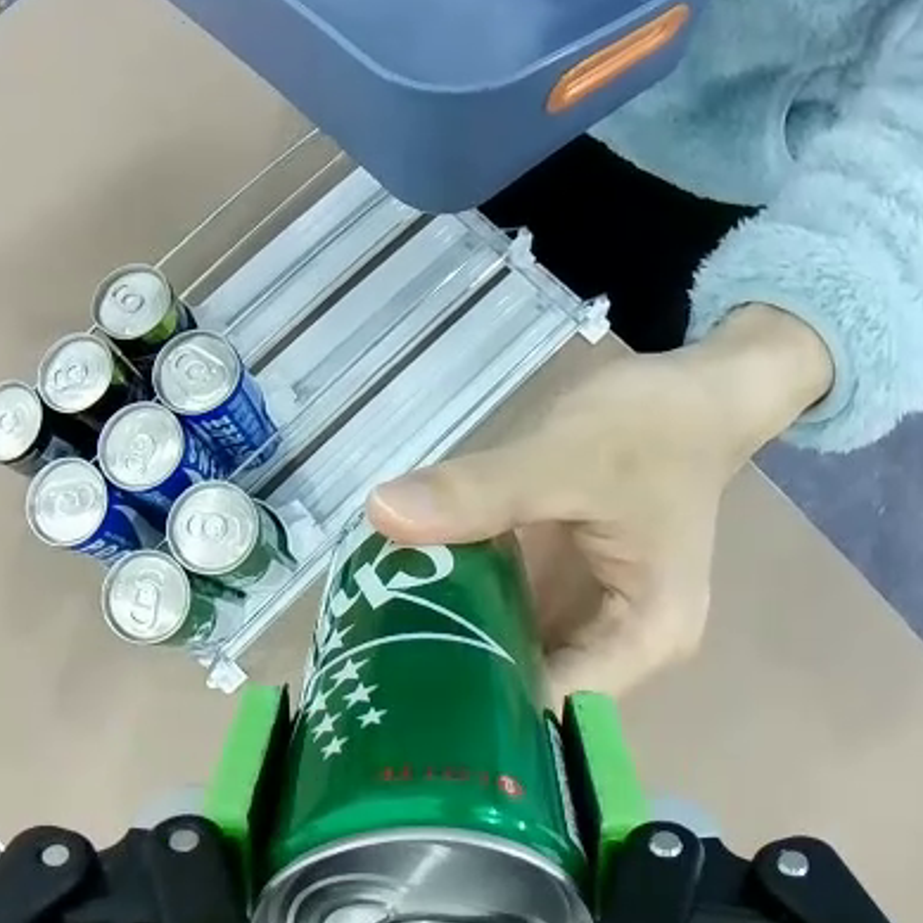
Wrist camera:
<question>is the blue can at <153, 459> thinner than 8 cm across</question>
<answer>Yep.</answer>
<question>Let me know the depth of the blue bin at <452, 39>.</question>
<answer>I'd say 38.5 cm.</answer>
